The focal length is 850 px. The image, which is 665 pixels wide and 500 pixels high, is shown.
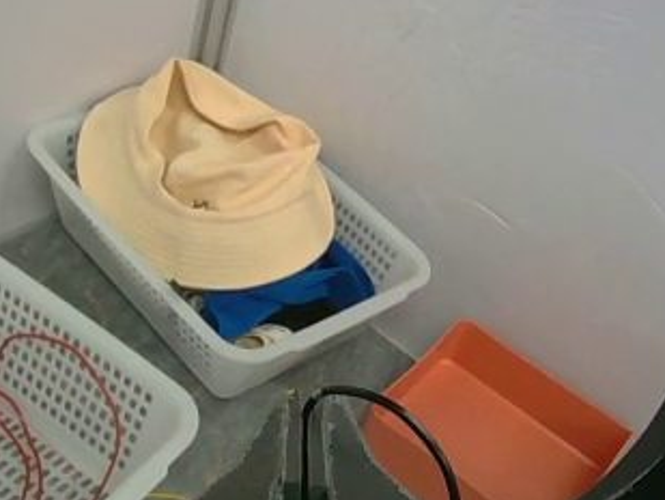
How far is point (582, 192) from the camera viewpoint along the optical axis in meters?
0.749

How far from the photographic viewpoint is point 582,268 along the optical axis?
2.539 feet

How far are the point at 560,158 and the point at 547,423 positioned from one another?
0.268 m

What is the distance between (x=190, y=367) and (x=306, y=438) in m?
0.652

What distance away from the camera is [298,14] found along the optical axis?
86.1 centimetres

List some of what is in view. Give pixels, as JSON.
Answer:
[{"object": "thin dark cable", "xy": [403, 414]}]

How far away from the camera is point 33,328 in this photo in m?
0.654

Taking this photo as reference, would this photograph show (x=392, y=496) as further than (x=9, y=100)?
No

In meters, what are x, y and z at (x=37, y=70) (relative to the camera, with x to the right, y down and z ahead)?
(-0.270, -0.164, 0.776)

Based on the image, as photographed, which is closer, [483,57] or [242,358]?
[242,358]

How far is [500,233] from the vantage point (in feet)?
2.661

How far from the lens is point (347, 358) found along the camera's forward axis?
2.763ft

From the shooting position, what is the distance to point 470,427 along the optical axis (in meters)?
0.814

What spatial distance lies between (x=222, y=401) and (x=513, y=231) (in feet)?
1.032

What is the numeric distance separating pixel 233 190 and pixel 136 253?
108 millimetres

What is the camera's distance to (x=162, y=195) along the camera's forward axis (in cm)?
75.1

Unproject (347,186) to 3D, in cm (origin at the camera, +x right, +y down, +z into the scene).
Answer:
(1.5, -6.4, 87.3)

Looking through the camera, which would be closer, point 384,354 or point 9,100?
point 9,100
